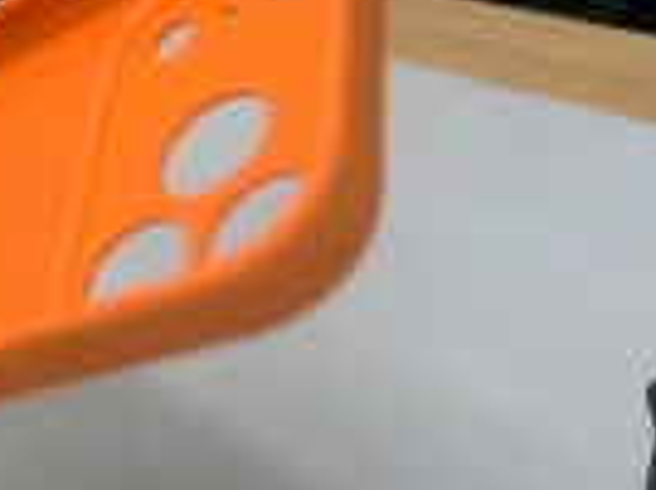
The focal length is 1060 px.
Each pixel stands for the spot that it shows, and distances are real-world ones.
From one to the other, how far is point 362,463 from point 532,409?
5.1 cm

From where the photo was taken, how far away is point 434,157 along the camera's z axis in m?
0.43

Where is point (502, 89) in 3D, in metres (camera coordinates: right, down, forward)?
(0.070, -0.065, 0.466)

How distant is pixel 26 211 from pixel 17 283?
13 mm

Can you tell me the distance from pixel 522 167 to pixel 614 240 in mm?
53

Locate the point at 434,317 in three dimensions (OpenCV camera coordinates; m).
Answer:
(0.033, 0.024, 0.355)

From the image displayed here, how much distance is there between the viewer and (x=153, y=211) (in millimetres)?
130

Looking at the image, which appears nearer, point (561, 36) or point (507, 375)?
point (507, 375)

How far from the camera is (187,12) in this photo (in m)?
0.15

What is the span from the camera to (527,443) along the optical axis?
31.1 centimetres

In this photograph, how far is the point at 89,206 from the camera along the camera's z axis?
0.14m

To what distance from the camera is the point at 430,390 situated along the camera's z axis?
0.33 m

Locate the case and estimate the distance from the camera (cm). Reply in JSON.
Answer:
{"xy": [94, 211], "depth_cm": 13.6}

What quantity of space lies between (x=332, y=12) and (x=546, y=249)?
26.8 centimetres

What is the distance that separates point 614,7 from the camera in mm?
1681

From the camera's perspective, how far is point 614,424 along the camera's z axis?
31.4 cm

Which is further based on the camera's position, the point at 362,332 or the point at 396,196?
the point at 396,196

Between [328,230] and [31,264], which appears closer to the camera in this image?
[328,230]
